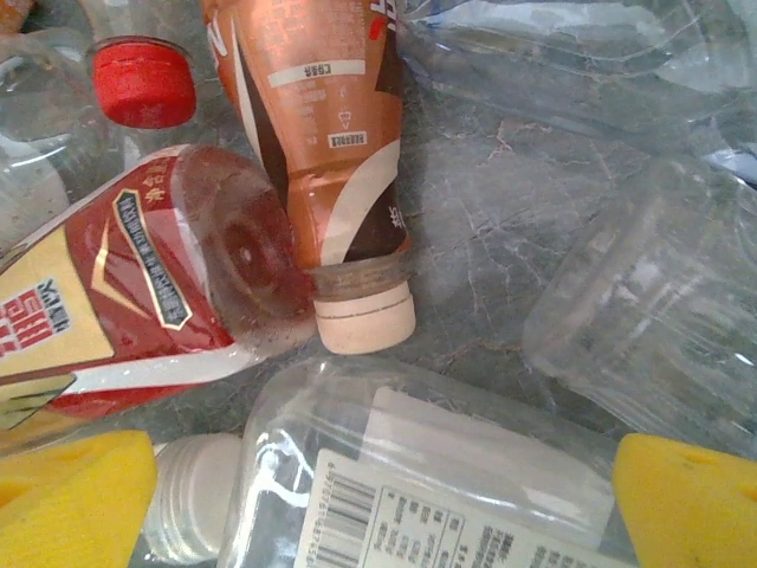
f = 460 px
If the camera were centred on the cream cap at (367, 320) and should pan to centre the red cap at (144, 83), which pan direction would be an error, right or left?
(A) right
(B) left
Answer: A
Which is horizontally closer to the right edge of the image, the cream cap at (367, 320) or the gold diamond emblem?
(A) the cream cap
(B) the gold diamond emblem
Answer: A
